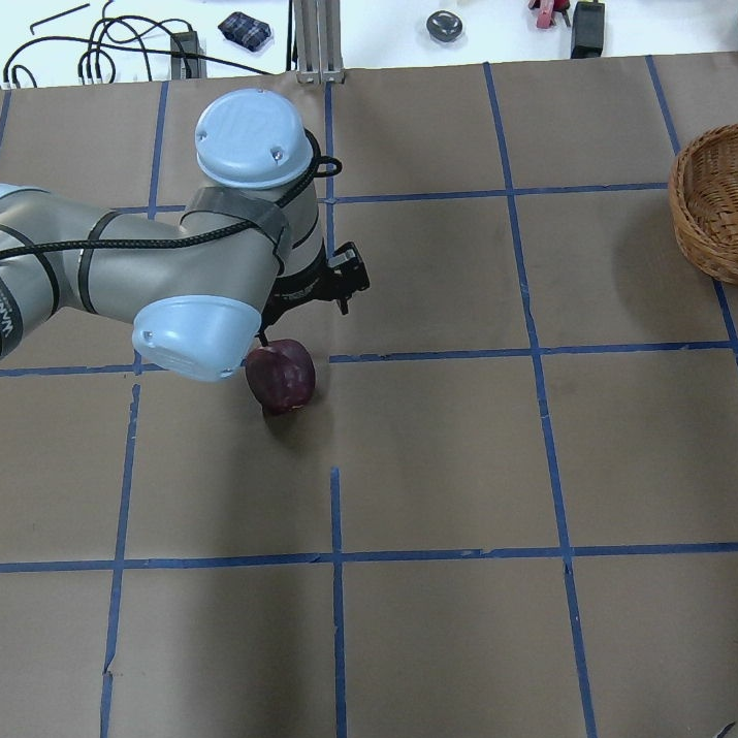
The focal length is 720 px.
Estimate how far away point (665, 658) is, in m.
0.728
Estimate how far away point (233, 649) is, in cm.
75.1
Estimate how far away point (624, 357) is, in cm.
86.4
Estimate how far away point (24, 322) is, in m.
0.453
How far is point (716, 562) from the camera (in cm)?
76.5
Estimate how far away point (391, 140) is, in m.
1.021
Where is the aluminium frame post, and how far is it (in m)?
(316, 23), 0.972 m
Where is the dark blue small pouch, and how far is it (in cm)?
(246, 31), 120.8 cm
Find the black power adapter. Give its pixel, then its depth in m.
(586, 36), 1.152 m
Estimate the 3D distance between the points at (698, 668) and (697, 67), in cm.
82.0
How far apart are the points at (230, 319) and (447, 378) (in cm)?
45.5
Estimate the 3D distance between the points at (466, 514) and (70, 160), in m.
0.735
